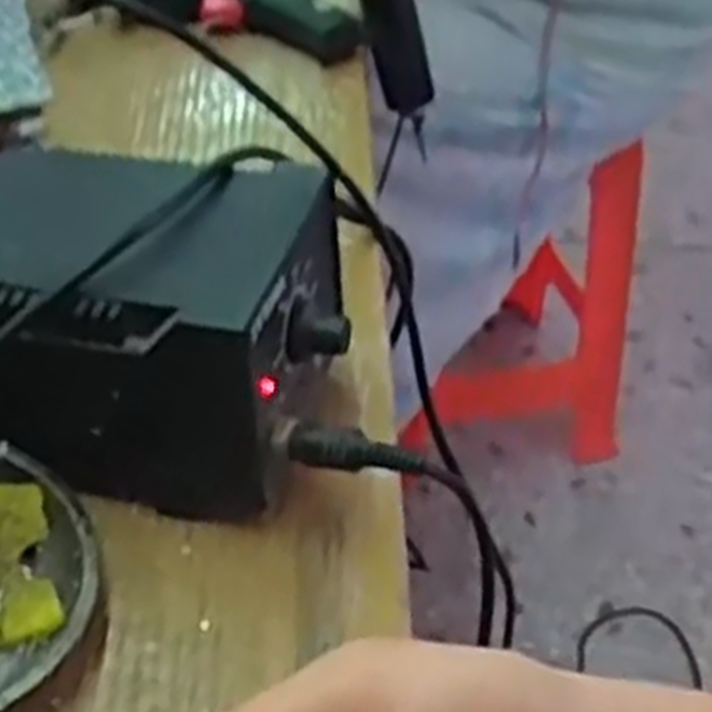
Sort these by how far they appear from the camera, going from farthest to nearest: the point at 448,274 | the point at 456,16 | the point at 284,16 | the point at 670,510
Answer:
the point at 670,510 → the point at 448,274 → the point at 456,16 → the point at 284,16

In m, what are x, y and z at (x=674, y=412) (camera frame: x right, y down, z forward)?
(0.455, 0.082, 1.853)

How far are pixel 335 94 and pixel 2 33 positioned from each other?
0.222 m

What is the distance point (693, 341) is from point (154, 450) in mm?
1612

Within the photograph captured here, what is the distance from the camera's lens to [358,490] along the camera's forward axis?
479mm

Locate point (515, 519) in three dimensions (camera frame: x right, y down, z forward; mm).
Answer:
(198, 203, 1587)

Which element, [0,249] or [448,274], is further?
[448,274]

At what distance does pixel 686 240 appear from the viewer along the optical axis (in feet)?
7.007

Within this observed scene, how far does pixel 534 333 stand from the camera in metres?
1.931

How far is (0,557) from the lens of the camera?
43.6cm

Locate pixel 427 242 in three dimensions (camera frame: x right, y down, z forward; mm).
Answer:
(77, -122, 1413)

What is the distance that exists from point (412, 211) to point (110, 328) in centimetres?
94.8

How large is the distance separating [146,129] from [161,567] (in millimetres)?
344

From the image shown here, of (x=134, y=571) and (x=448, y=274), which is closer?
(x=134, y=571)

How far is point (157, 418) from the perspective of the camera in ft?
1.469

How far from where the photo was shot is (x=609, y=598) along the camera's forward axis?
1538 millimetres

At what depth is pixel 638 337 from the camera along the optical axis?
75.78 inches

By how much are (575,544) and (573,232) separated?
717 mm

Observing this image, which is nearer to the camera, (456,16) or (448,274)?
(456,16)

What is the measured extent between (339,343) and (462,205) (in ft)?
2.966

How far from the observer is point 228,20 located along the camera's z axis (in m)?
0.782

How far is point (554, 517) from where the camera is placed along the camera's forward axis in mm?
1601

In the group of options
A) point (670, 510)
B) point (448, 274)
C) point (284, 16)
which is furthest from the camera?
point (670, 510)
